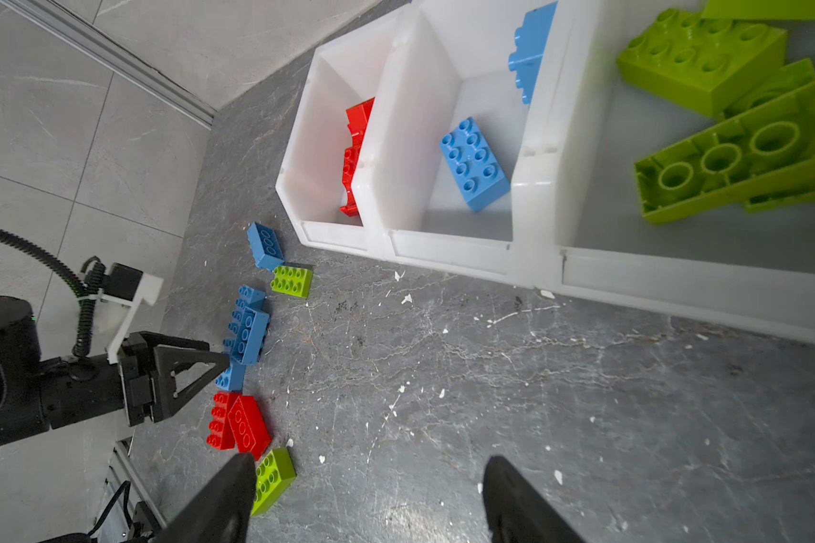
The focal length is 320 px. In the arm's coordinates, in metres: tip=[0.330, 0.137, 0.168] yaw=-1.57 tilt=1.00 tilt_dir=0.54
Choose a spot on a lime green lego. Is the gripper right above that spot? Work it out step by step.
Lime green lego: pixel (696, 60)
Spot straight below the gripper: (516, 433)
Gap right in the image ≈ 0.126 m
Gap up in the image ≈ 0.171 m
Image right, in the arm's axes = (cos(yaw), sin(yaw)) = (cos(-1.57), sin(-1.57)) = (0.001, -1.000)
Image up, in the arm's axes = (-sin(yaw), cos(yaw)) = (1.000, 0.001)
Move = gap right × image right + gap up × image up = 0.126 × (0.001, -1.000) + 0.171 × (1.000, 0.001) = (0.171, -0.126) m
Target = tip + move = (0.330, 0.137) + (0.171, -0.126) = (0.501, 0.011) m
Distance to move = √(0.171² + (-0.126)²) = 0.212 m
Lined up (within 0.02 m)? 0.212 ≥ 0.02, so no
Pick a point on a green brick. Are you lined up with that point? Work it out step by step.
Green brick: pixel (734, 158)
Spot straight below the gripper: (516, 433)
Gap right in the image ≈ 0.126 m
Gap up in the image ≈ 0.118 m
Image right, in the arm's axes = (cos(yaw), sin(yaw)) = (cos(-1.57), sin(-1.57)) = (0.001, -1.000)
Image up, in the arm's axes = (-sin(yaw), cos(yaw)) = (1.000, 0.001)
Move = gap right × image right + gap up × image up = 0.126 × (0.001, -1.000) + 0.118 × (1.000, 0.001) = (0.118, -0.126) m
Target = tip + move = (0.330, 0.137) + (0.118, -0.126) = (0.448, 0.011) m
Distance to move = √(0.118² + (-0.126)²) = 0.173 m
Lined up (within 0.02 m)? 0.173 ≥ 0.02, so no
